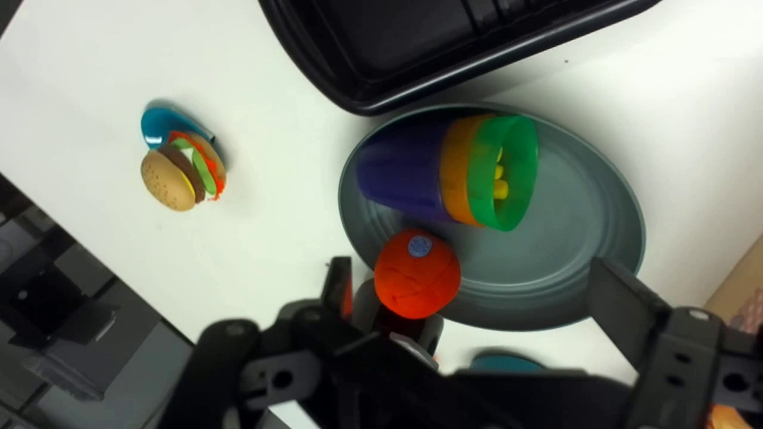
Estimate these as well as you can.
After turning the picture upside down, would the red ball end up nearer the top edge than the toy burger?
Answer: yes
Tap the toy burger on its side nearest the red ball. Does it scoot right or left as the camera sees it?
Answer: left
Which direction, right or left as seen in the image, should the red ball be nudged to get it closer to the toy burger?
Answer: left
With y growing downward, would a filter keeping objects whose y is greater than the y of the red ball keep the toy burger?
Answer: no
